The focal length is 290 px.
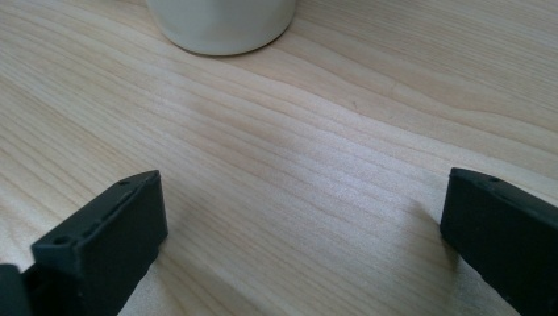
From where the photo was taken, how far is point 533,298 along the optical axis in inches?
2.41

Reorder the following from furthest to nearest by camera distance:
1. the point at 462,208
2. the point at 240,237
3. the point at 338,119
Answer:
1. the point at 338,119
2. the point at 240,237
3. the point at 462,208

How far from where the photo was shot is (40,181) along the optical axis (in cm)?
10.8

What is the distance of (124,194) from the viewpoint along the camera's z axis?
0.065 m

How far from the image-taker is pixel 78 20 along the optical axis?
0.149 metres

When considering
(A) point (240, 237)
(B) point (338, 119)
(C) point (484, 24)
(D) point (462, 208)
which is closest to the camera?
(D) point (462, 208)

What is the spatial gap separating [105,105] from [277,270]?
0.100 meters

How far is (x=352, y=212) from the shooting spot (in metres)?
0.103

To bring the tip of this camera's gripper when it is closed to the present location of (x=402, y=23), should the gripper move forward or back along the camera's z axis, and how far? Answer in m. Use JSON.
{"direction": "forward", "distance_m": 0.036}

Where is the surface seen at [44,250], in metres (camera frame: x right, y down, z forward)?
(-0.041, 0.016, 0.049)

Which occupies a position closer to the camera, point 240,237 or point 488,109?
point 240,237

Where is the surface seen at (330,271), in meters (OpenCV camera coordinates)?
(0.017, 0.038, 0.094)

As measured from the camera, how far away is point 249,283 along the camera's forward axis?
0.093m

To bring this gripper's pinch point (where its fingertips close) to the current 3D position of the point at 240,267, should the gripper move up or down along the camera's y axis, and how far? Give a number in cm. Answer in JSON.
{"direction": "down", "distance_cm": 3.0}

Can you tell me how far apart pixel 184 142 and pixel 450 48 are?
13.4cm

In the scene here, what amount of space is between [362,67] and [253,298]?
108 mm

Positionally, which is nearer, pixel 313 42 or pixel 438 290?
pixel 438 290

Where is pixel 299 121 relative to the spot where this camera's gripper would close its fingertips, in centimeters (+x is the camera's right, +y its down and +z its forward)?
(0.0, -2.2, 0.8)

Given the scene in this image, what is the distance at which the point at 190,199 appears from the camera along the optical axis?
0.105 m

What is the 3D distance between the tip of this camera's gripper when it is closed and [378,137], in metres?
0.036

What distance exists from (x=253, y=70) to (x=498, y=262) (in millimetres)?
113

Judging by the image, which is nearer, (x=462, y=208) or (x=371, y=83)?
(x=462, y=208)

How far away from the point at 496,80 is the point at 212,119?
0.131 m

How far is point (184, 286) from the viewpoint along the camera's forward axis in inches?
3.63

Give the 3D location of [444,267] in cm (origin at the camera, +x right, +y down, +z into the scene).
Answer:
(5.5, 3.7, 9.5)

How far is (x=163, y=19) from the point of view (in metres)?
0.126
